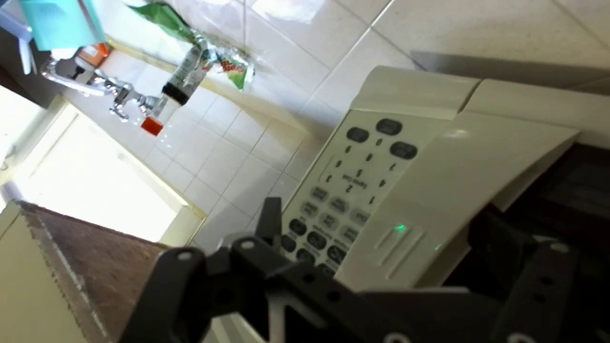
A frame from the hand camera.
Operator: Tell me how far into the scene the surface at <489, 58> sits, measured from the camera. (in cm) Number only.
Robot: 21.6
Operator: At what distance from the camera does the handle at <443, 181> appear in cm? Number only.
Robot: 16.5
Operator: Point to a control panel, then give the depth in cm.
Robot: <357, 162>, 22.3 centimetres
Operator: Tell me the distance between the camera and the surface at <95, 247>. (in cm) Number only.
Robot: 50.7
